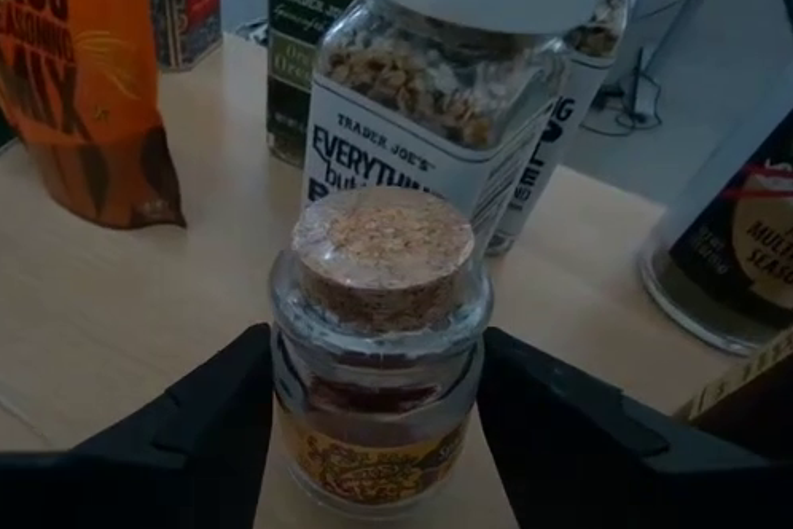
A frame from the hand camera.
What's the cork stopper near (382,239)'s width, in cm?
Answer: 2.5 centimeters
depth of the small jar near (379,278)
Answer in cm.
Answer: 7.4 centimeters
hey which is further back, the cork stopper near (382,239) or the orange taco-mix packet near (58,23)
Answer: The orange taco-mix packet
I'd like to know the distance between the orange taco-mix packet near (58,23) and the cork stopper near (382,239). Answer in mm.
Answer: 97 millimeters
